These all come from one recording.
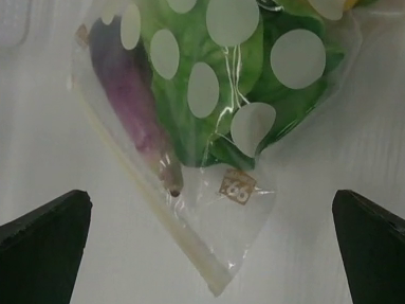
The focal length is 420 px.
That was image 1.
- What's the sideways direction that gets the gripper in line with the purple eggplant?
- left
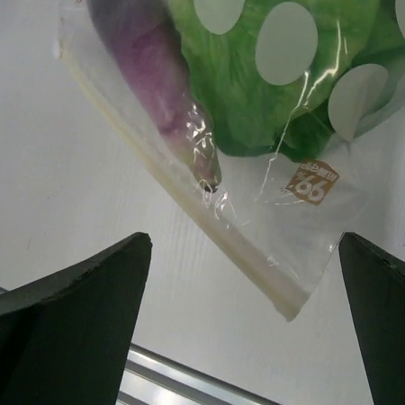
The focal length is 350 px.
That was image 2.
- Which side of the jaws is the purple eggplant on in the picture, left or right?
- left
